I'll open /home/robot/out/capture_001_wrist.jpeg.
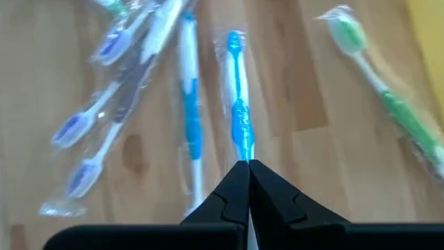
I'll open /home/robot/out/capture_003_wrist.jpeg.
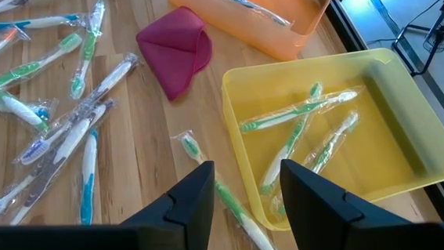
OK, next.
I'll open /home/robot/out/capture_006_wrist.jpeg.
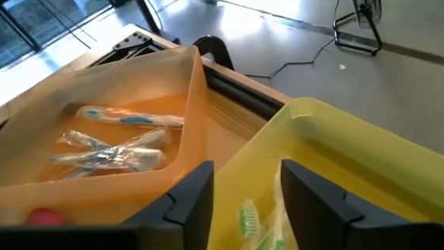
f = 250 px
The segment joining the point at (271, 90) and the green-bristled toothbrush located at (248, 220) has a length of 0.16 meters.
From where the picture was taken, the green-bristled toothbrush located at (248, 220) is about 0.21 meters away.
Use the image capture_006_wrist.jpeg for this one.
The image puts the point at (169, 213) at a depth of 0.06 meters.
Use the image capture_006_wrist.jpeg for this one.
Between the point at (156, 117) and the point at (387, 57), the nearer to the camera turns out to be the point at (156, 117).
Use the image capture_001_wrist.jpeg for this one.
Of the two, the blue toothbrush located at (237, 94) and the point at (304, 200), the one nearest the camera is the point at (304, 200).
